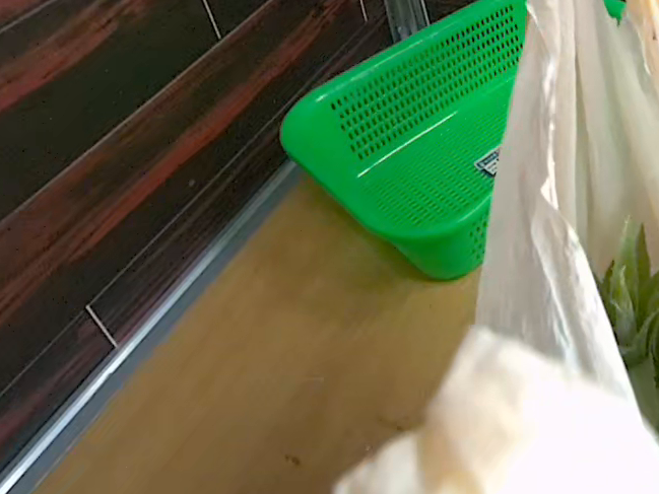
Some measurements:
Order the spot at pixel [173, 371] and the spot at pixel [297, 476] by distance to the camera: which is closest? The closer one is the spot at pixel [297, 476].
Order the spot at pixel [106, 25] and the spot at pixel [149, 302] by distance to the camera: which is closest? The closer one is the spot at pixel [106, 25].
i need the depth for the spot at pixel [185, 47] Maybe 0.711 meters.
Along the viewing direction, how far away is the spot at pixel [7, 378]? Maybe 0.669 meters.
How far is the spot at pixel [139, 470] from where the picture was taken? Maybe 0.624 meters.
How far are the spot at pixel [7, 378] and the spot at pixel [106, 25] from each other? ~0.266 meters
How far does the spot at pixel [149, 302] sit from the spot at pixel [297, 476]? The distance is about 0.258 meters.
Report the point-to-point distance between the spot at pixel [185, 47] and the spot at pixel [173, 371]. Around 0.271 meters.
